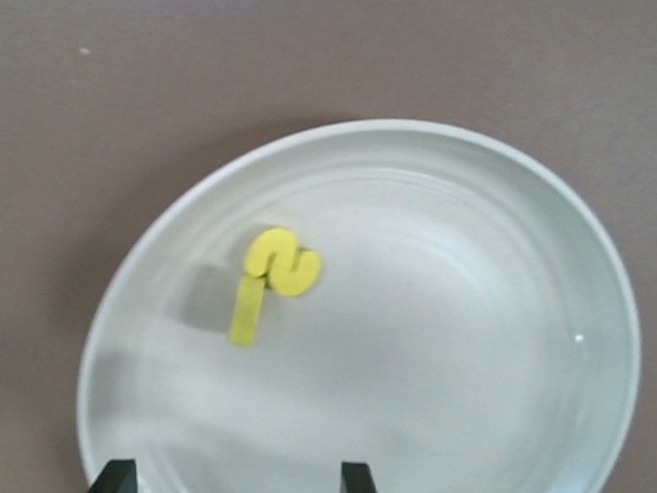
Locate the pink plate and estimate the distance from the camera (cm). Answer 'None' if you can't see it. None
Where in the image can you see the beige plate? Answer 'None' if you can't see it. [507, 367]
